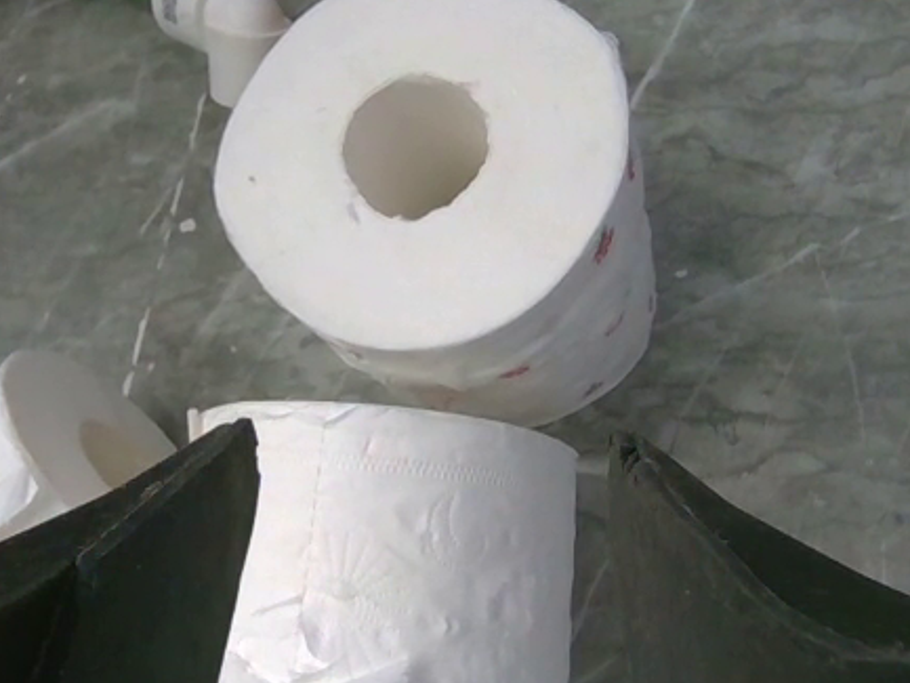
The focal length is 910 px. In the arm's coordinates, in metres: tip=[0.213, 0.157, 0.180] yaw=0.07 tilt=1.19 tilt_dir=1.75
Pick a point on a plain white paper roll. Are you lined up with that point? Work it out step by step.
Plain white paper roll: at (45, 438)
Going straight down, the gripper lands at: (541, 512)
Gap right in the picture ~ -0.143 m
Gap up in the picture ~ 0.024 m
Picture right, in the arm's axes = (cos(yaw), sin(yaw)) = (cos(0.07), sin(0.07)) = (0.998, 0.070)
Picture up, in the arm's axes = (-sin(yaw), cos(yaw)) = (-0.070, 0.998)
Move = gap right * picture right + gap up * picture up = -0.143 * (0.998, 0.070) + 0.024 * (-0.070, 0.998) = (-0.144, 0.014) m
New position = tip + move = (0.213, 0.157) + (-0.144, 0.014) = (0.069, 0.171) m
Distance to move = sqrt((-0.144)**2 + 0.014**2) = 0.145 m
Lined up (within 0.02 m)? 0.145 >= 0.02, so no
